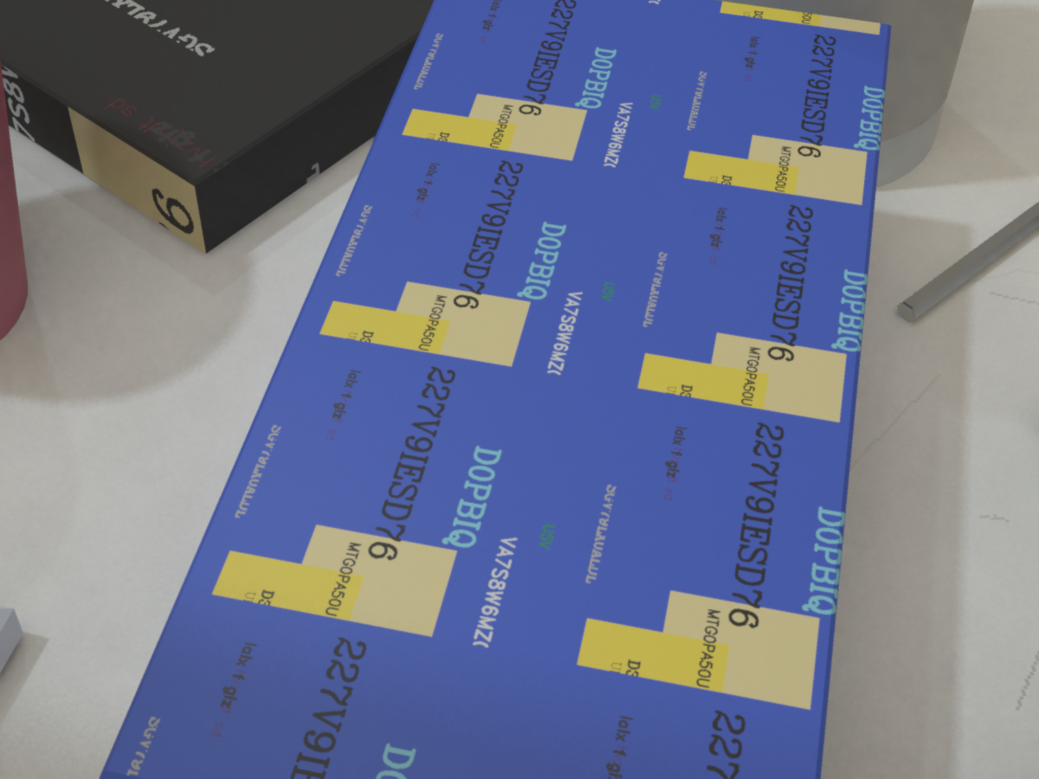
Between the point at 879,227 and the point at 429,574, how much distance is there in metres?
0.184

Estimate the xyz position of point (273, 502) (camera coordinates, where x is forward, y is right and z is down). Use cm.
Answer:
(24.2, -3.7, 1.7)

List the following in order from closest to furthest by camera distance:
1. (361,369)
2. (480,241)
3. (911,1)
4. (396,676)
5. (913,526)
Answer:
1. (396,676)
2. (361,369)
3. (480,241)
4. (913,526)
5. (911,1)

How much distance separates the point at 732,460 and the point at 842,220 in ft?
0.203

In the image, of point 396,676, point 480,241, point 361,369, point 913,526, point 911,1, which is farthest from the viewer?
point 911,1

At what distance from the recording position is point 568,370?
26.2cm

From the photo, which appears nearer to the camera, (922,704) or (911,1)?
(922,704)

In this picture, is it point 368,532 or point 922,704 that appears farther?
point 922,704

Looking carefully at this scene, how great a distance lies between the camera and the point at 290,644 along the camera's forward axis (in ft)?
0.738

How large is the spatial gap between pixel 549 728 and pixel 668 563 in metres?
0.033

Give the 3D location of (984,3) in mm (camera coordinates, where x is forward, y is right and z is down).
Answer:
(437, 128, -106)

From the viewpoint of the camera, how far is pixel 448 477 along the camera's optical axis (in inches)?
9.68

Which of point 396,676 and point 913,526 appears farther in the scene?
point 913,526

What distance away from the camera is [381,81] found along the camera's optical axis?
0.383m

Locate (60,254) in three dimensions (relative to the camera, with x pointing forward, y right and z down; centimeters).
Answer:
(36.3, -10.5, -3.1)

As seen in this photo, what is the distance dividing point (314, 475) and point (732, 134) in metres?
0.111

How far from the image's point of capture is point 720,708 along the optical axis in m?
0.220

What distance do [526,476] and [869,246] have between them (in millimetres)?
82

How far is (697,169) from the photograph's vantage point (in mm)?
296

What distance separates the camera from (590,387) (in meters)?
0.259

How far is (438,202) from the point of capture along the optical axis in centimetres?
28.8

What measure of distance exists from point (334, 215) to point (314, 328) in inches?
4.42

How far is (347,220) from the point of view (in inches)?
11.21
